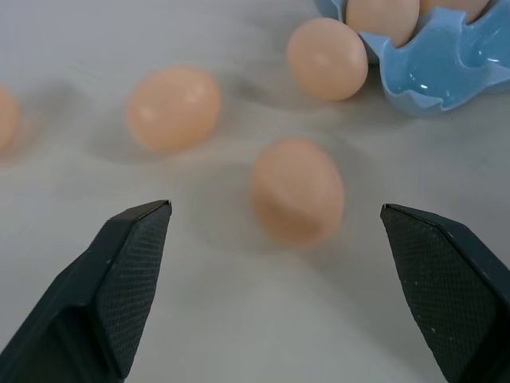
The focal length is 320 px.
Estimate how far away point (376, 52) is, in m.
0.165
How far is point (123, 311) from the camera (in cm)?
6.7
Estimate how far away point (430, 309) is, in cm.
7.6
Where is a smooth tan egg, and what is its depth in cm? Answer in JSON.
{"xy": [327, 53], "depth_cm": 15.7}
